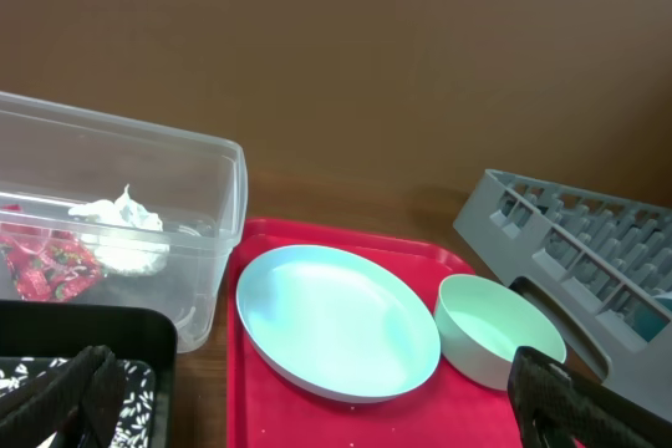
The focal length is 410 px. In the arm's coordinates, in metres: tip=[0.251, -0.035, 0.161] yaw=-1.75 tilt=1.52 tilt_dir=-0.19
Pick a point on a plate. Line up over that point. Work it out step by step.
Plate: pixel (339, 324)
Where the gripper would land: below the image
Gap right in the image: about 0.071 m
Gap up in the image: about 0.211 m
Image right, in the arm's axes = (cos(yaw), sin(yaw)) = (cos(-1.75), sin(-1.75)) = (-0.178, -0.984)
Image up, in the arm's axes = (-sin(yaw), cos(yaw)) = (0.984, -0.178)
Move = gap right * image right + gap up * image up = 0.071 * (-0.178, -0.984) + 0.211 * (0.984, -0.178) = (0.195, -0.107) m
Target = tip + move = (0.251, -0.035) + (0.195, -0.107) = (0.446, -0.142) m
Distance to move = sqrt(0.195^2 + (-0.107)^2) = 0.222 m
Lined up before the move (within 0.02 m)? 0.222 >= 0.02, so no
